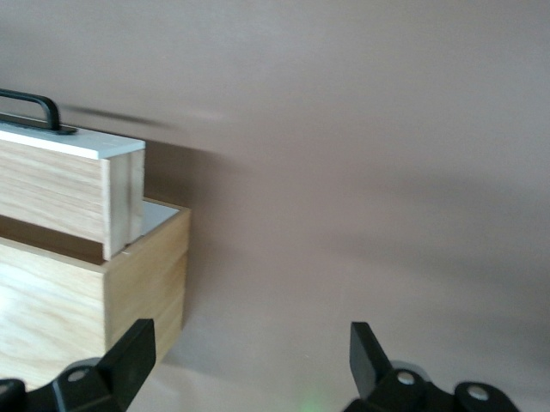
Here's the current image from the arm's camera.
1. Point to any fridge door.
fridge door not found
